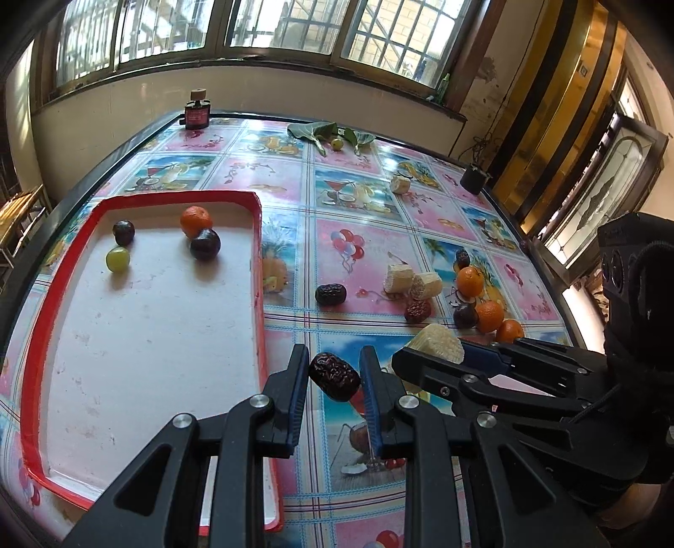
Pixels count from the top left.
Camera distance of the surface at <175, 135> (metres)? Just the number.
0.386
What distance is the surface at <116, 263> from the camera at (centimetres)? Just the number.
17.1
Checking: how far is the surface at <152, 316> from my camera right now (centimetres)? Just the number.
17.0
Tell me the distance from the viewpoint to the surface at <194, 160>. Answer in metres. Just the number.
0.332
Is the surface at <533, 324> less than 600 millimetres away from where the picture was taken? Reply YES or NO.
YES.
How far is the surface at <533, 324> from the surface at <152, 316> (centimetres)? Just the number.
44.5
